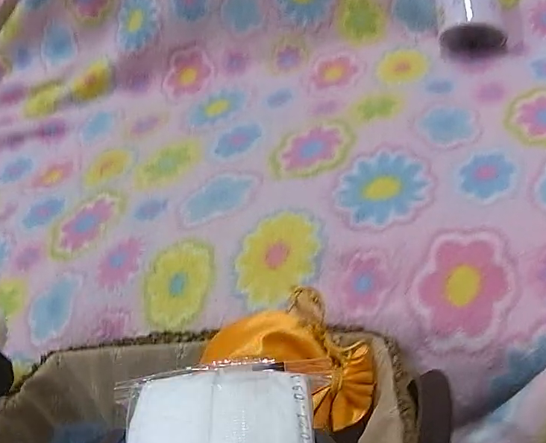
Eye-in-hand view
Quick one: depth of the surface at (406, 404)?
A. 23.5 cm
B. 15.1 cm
A
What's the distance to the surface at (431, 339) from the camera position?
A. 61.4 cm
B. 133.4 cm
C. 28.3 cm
C
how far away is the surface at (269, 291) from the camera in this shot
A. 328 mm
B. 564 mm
A
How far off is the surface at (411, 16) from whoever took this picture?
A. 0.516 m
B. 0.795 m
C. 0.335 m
A
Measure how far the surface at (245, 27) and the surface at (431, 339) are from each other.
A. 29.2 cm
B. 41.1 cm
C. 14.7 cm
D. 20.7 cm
B
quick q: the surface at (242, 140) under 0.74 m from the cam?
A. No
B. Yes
B
